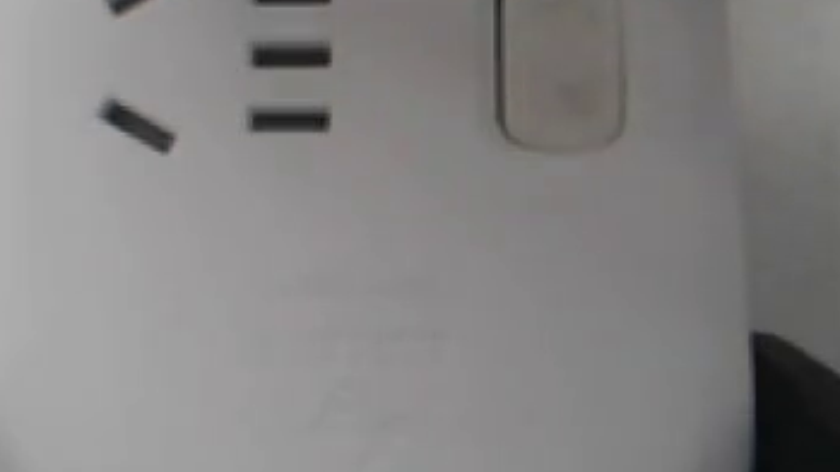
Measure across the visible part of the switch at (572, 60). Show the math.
Real span: about 1.1 cm
Opposite edges: (499, 60), (622, 60)
Span in the image = 622 - 499 = 123 px
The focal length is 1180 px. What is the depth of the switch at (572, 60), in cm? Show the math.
Distance from the camera = focal length * real span / span in the image = 1180 * 1.1 / 123 = 10.6 cm
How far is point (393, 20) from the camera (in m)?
0.112
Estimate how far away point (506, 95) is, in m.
0.109
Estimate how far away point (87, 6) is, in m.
0.115
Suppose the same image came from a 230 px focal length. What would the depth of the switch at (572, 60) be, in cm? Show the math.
Distance from the camera = focal length * real span / span in the image = 230 * 1.1 / 123 = 2.1 cm
